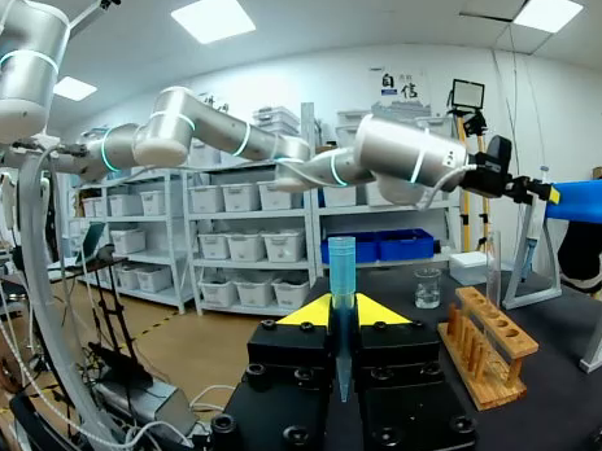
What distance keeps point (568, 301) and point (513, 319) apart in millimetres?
165

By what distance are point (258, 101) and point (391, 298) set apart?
8.526 ft

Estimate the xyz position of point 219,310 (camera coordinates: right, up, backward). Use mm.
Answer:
(-773, -796, -2408)

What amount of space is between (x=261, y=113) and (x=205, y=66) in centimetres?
132.8

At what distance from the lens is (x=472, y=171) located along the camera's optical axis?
1.232 feet

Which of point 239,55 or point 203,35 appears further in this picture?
point 239,55

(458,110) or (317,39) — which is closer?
(458,110)

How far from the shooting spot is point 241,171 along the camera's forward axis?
2.643 meters

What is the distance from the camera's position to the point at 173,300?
253.3 cm

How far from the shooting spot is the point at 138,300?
9.154ft

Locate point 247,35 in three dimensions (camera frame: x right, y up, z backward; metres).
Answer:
(-0.598, 1.791, -2.149)

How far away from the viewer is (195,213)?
2370 mm

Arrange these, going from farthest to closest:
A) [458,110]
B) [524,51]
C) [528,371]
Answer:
[524,51]
[458,110]
[528,371]

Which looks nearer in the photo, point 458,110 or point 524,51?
point 458,110

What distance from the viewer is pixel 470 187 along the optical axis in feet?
1.302

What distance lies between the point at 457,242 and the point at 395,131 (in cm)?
224.8

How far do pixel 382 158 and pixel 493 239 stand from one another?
0.216 meters

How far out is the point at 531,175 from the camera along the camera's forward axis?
2.054 meters

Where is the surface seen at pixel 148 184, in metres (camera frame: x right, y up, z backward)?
(-1.917, 0.447, -3.007)

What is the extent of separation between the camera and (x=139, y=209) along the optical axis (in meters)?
2.790

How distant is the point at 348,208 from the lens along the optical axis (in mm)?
2005

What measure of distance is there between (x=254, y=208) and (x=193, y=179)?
935mm

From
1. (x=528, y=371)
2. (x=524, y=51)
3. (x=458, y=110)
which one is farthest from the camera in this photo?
(x=524, y=51)
